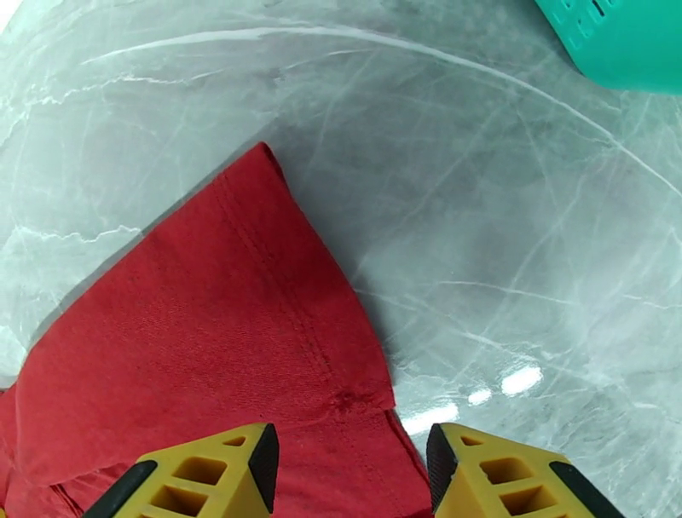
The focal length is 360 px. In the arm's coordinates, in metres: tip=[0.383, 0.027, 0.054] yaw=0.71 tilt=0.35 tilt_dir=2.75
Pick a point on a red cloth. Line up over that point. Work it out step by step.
Red cloth: pixel (228, 322)
Where the gripper would land: (375, 376)
Gap right in the image ~ -0.053 m
Gap up in the image ~ 0.021 m
Image right, in the arm's axes = (cos(yaw), sin(yaw)) = (cos(0.71), sin(0.71)) = (0.758, 0.652)
Image up, in the arm's axes = (-sin(yaw), cos(yaw)) = (-0.652, 0.758)
Move = gap right * image right + gap up * image up = -0.053 * (0.758, 0.652) + 0.021 * (-0.652, 0.758) = (-0.054, -0.019) m
New position = tip + move = (0.383, 0.027) + (-0.054, -0.019) = (0.329, 0.008) m
Distance to move = sqrt((-0.054)**2 + (-0.019)**2) = 0.057 m
Lined up already (within 0.02 m)? 0.057 >= 0.02, so no
